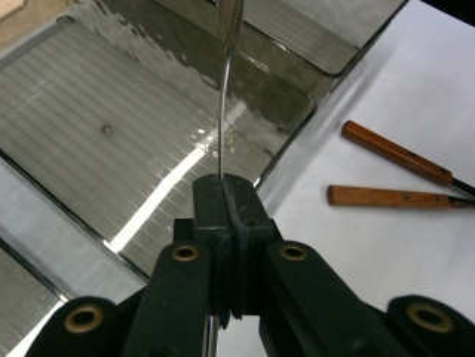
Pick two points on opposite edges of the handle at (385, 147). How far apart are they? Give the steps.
True size: about 9.9 cm
Edges: (343, 126), (450, 181)
Size in the image = sqrt((450 - 343)^2 + (181 - 126)^2) = 120 px
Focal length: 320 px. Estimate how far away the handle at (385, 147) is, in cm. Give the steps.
Distance = focal length * true size / size in the image = 320 * 9.9 / 120 = 26.4 cm
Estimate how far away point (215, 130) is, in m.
0.284
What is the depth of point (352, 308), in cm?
5.4
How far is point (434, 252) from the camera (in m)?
0.254
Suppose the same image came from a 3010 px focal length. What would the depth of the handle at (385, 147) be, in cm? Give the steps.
Distance = focal length * true size / size in the image = 3010 * 9.9 / 120 = 248.3 cm
